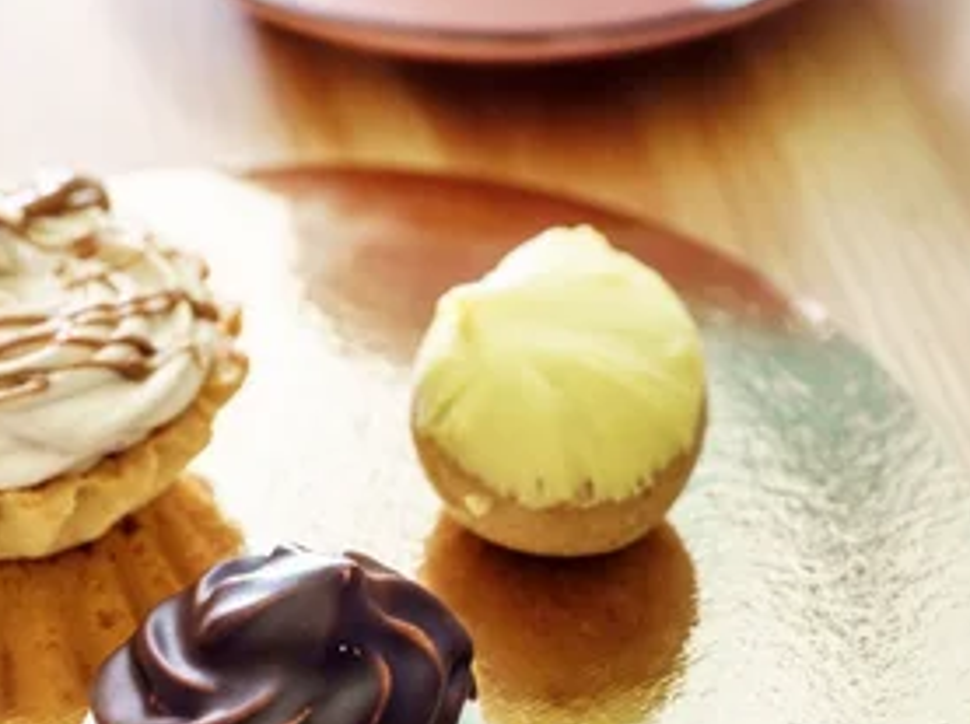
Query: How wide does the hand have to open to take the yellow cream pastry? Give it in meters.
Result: about 0.040 m
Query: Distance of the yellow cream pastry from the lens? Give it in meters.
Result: about 0.611 m
